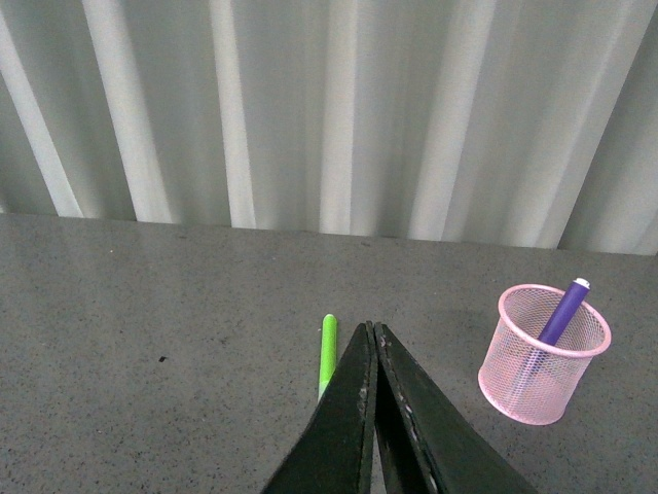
Q1. Let me know whether the spot at 381,255 is farther from the camera than 80 cm.
(A) Yes
(B) No
A1. (B)

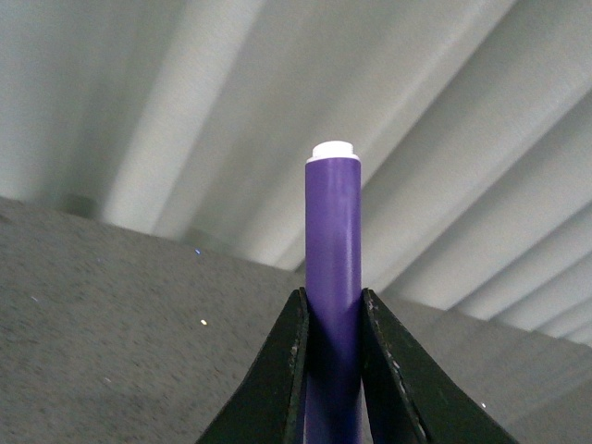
Q2. Let me know whether the spot at 38,304 is farther from the camera than 20 cm.
(A) No
(B) Yes
A2. (B)

